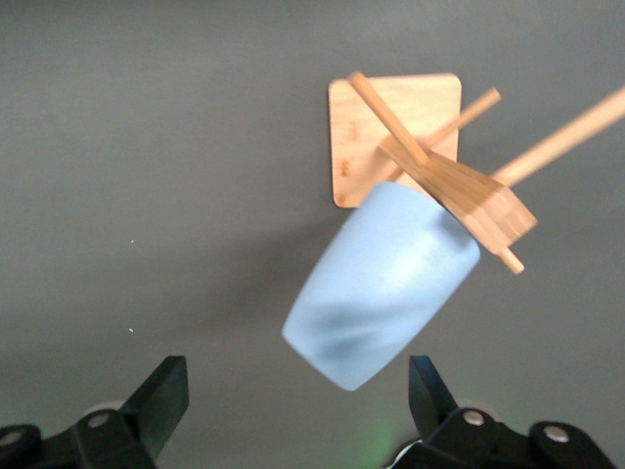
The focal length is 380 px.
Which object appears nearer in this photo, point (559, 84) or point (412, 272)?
point (412, 272)

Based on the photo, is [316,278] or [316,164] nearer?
[316,278]

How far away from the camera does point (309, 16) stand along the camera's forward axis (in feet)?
1.479

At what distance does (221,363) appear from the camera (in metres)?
0.613

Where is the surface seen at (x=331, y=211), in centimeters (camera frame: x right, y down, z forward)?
(2.6, -3.3, 52.5)

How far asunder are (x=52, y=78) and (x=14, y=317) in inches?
14.96

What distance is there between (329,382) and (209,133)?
0.424 m

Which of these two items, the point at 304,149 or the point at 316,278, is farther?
the point at 304,149

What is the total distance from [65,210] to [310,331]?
19.63 inches

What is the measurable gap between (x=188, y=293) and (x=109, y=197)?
17.7cm

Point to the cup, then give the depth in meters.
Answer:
[381,293], 0.195 meters

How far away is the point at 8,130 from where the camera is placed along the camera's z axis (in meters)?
0.509

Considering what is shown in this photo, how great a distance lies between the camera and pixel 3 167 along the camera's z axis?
52.6cm

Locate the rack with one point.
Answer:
(391, 127)

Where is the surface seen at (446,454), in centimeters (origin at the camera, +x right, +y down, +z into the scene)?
(3.0, 5.0, 8.5)

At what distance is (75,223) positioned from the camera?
0.548 metres

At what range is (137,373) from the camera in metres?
0.626

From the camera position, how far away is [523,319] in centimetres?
56.5

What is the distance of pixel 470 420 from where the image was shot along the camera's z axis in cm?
10.3
